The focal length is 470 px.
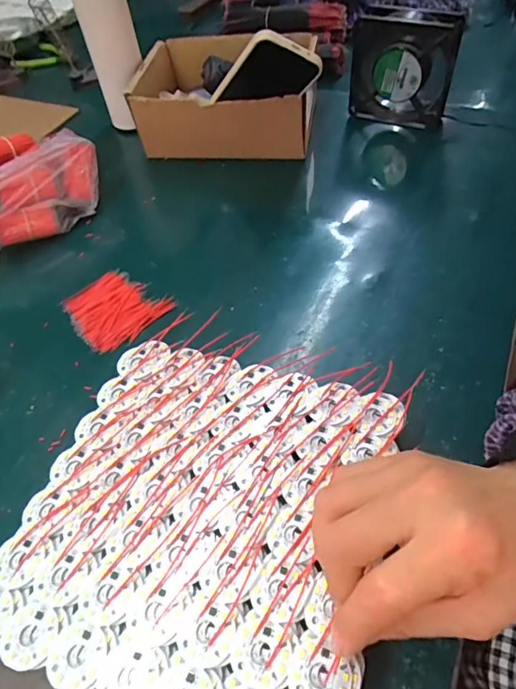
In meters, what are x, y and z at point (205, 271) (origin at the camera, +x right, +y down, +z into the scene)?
(-0.054, -0.076, 0.489)

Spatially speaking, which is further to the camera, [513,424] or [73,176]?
[73,176]

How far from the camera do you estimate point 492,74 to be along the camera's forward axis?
83.7 centimetres

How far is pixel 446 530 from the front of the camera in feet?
0.622

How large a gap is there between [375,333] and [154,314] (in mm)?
205

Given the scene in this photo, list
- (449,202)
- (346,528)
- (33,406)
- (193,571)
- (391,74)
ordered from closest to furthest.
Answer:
(346,528)
(193,571)
(33,406)
(449,202)
(391,74)

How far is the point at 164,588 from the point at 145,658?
0.033 metres

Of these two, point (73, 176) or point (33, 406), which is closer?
point (33, 406)

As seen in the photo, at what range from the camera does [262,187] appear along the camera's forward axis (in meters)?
0.576

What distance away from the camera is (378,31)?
55.1 centimetres

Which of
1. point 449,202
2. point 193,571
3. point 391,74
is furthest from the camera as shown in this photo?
point 391,74

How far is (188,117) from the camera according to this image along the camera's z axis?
54.1 cm

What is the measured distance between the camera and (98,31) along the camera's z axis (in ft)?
1.886

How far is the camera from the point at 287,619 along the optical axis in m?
0.251

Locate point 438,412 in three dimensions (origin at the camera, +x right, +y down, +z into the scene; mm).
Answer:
(137, 52, 359)

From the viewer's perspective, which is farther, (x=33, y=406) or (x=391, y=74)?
(x=391, y=74)

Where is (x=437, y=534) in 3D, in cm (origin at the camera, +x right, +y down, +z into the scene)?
(7.3, 7.7, 19.1)

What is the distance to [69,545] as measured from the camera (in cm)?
28.6

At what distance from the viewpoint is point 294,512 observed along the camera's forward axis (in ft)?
0.941

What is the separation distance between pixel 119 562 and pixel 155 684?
0.066 m

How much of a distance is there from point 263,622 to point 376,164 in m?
0.588

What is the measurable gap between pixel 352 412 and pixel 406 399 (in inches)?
1.61

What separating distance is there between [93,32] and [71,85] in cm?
22.9
